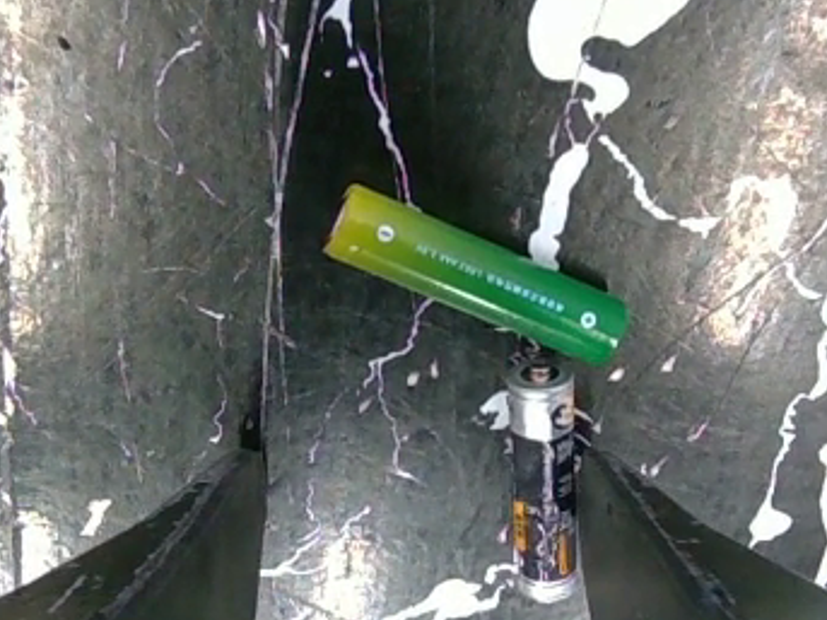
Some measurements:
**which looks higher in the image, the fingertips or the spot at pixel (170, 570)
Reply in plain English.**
The fingertips are higher in the image.

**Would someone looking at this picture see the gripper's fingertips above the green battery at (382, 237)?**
No.

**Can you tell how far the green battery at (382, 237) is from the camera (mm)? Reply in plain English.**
Looks like 124 mm.

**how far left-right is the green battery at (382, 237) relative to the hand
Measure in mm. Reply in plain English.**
5 mm left, roughly.

